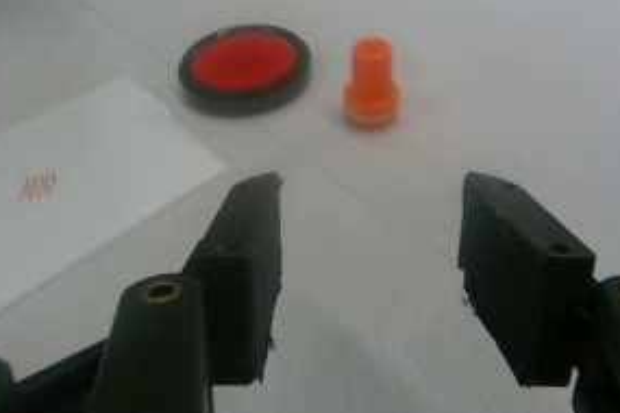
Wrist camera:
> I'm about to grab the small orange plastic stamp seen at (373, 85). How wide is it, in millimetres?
22 mm.
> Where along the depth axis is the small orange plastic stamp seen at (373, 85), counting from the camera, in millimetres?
212 mm.
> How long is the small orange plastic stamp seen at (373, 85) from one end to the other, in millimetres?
41 mm.
